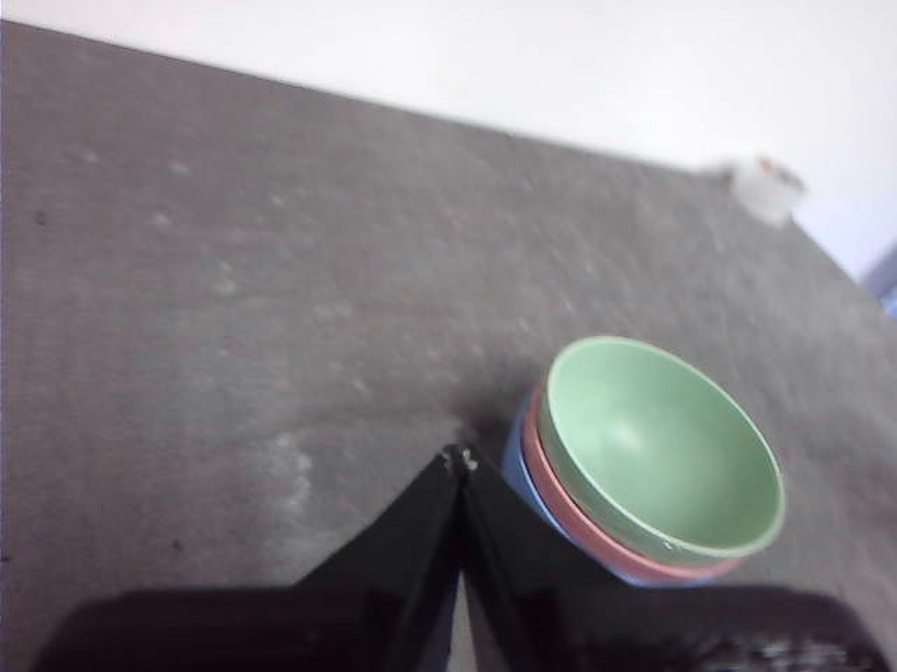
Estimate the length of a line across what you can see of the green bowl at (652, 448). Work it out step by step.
Actual size ≈ 14.2 cm
Edge pixels: (558, 355), (754, 550)
Size in pixels = √((754 − 558)² + (550 − 355)²) = 276 px
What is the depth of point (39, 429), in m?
0.34
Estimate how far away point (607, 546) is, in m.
0.32
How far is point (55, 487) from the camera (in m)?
0.32
